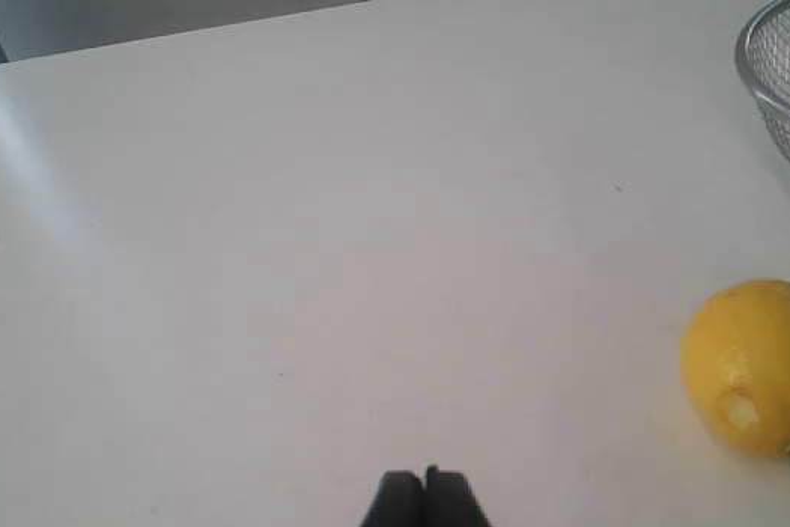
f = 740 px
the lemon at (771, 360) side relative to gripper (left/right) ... right
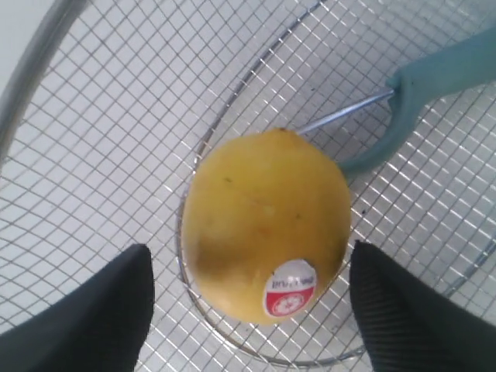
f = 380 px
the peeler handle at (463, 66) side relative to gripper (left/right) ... right
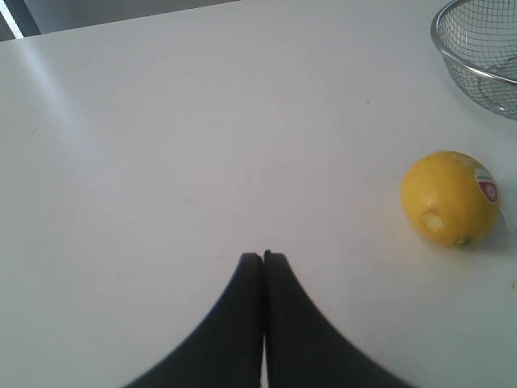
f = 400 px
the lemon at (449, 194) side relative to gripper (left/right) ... right
